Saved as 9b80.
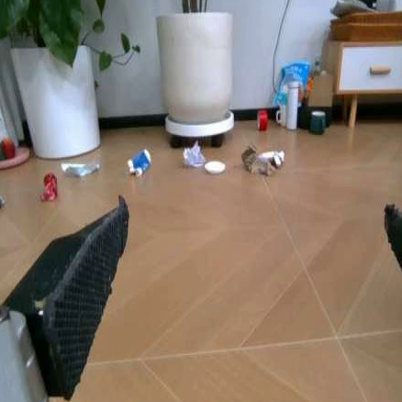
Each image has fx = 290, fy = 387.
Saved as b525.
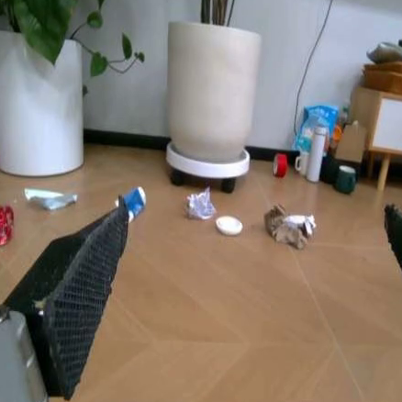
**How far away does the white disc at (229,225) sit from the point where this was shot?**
The depth is 3.4 feet.

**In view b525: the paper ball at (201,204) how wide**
I'd put it at 0.3 feet.

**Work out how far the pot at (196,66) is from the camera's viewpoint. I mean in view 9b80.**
The camera is 4.8 feet from the pot at (196,66).

